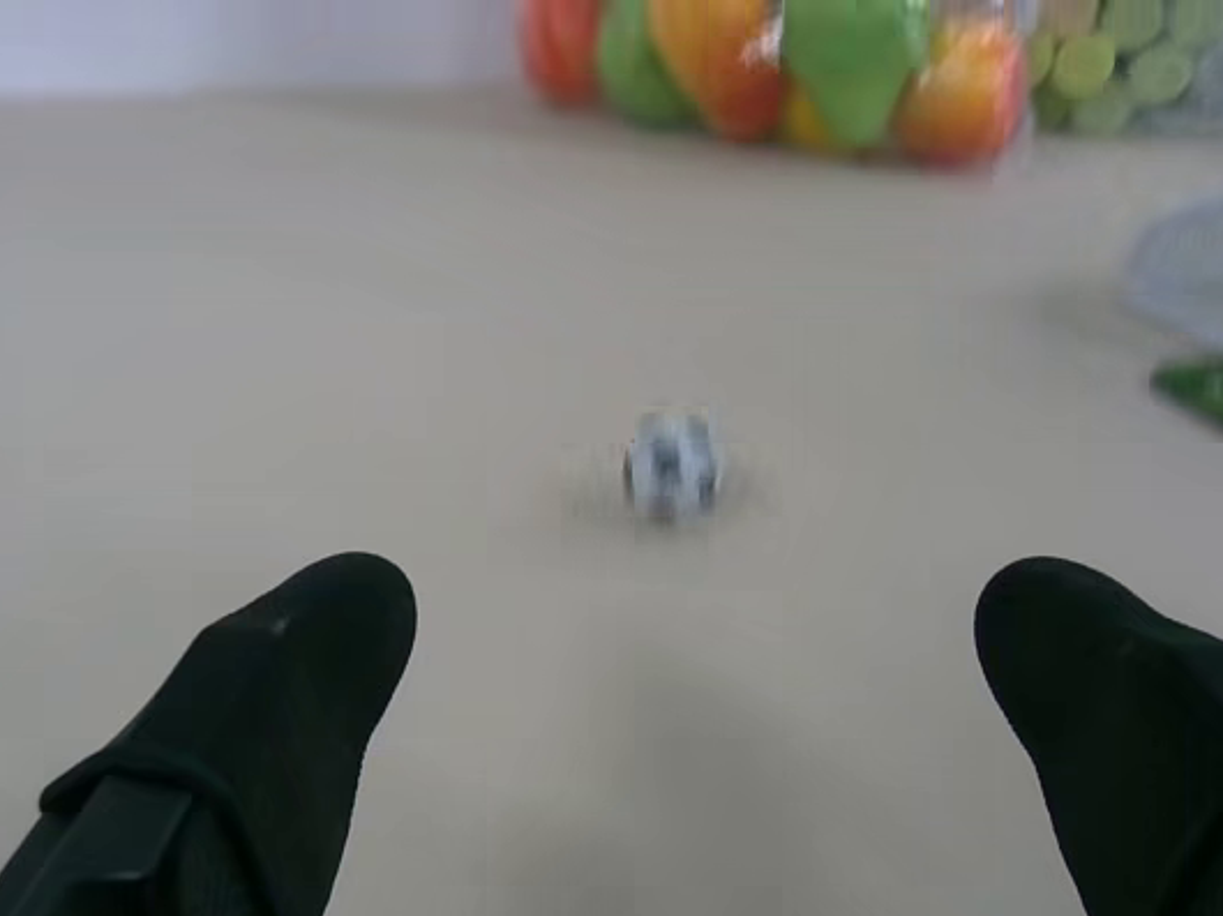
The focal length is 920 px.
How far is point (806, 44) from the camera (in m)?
0.48
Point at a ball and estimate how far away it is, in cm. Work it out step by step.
Pixel: (674, 462)
Endpoints: (624, 468), (718, 468)
Size in pixels = 718 - 624 = 94 px
Physical size ≈ 2.3 cm
Depth = focal length × physical size / size in pixels = 920 × 2.3 / 94 = 22.5 cm
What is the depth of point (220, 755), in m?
0.07
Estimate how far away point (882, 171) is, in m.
0.49
